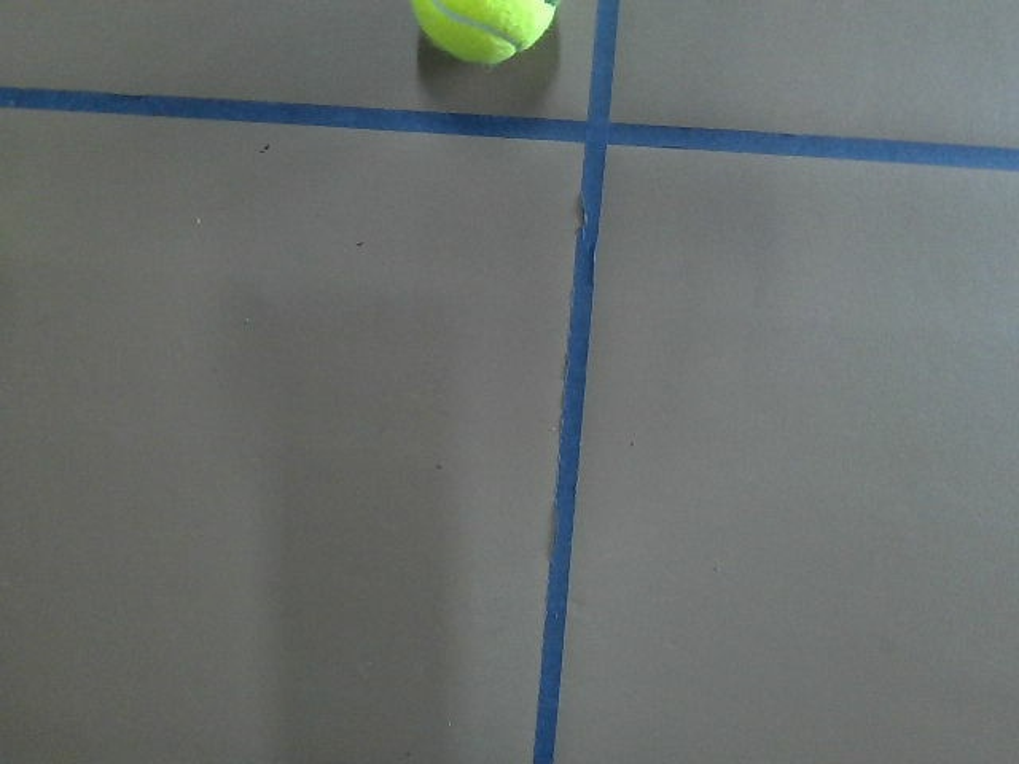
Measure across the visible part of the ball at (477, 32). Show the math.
Physical span ≈ 5.3 cm
Endpoints: (422, 32), (546, 32)
Span in pixels = 546 − 422 = 124 px
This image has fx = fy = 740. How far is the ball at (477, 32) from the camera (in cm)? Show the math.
Distance from the camera = focal length × physical span / span in pixels = 740 × 5.3 / 124 = 31.6 cm
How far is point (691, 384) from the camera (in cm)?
35.4
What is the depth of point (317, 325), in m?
0.361
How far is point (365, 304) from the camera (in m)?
0.359
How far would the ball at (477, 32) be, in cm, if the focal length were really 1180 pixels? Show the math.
Distance from the camera = focal length × physical span / span in pixels = 1180 × 5.3 / 124 = 50.4 cm
